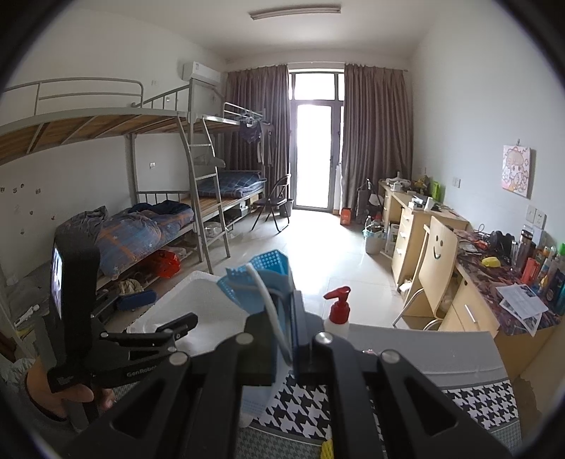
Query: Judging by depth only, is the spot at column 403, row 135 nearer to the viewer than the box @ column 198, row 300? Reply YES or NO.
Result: NO
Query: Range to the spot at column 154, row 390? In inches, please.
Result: 1.9 inches
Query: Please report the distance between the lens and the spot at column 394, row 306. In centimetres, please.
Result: 143.8 centimetres
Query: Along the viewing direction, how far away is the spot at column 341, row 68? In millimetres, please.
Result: 2451 millimetres
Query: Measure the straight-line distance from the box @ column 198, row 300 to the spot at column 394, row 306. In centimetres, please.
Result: 154.7 centimetres
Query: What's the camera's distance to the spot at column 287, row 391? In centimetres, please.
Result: 28.0 centimetres
